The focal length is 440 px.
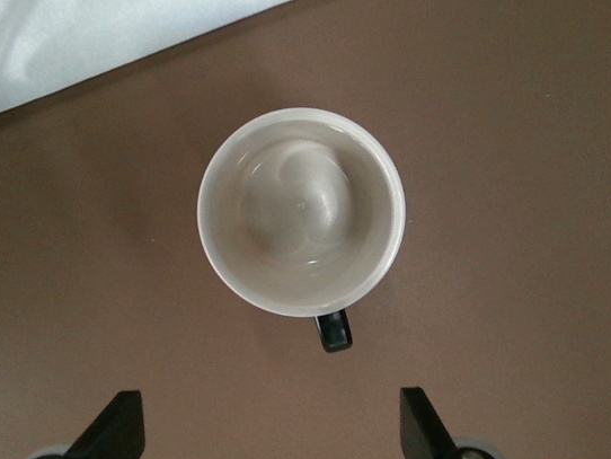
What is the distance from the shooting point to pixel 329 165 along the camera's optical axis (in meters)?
0.280

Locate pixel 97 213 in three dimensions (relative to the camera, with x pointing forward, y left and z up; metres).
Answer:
(0.282, 0.135, 0.010)

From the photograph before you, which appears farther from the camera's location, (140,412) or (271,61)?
(271,61)

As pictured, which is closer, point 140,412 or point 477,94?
point 140,412

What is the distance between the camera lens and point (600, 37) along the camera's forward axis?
279mm

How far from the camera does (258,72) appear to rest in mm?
277

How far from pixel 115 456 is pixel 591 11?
13.69 inches

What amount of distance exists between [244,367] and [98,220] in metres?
0.137

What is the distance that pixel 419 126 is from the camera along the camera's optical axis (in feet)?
0.926

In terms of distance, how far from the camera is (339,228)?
0.285 metres

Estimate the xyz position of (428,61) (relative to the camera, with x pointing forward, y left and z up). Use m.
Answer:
(0.278, -0.078, 0.107)

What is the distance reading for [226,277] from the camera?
206 millimetres

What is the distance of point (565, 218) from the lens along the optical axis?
289mm

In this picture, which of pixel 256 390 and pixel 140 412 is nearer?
pixel 140 412

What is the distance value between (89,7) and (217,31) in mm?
79

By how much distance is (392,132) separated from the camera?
0.282 meters

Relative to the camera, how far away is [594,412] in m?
0.302

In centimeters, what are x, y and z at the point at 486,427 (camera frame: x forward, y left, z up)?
(30.1, -12.6, -13.9)

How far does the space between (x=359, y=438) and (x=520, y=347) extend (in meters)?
0.127

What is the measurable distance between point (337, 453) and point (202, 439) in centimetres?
9.5

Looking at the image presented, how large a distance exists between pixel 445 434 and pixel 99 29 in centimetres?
28.8
